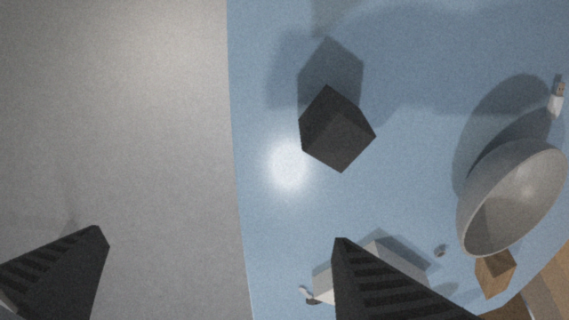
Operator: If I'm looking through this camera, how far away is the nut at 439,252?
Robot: 24.4 centimetres
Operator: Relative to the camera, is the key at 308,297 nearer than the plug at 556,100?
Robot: no
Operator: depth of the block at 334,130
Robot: 12.5 centimetres
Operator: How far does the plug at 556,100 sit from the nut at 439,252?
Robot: 19.1 centimetres
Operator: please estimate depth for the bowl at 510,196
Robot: 19.5 centimetres
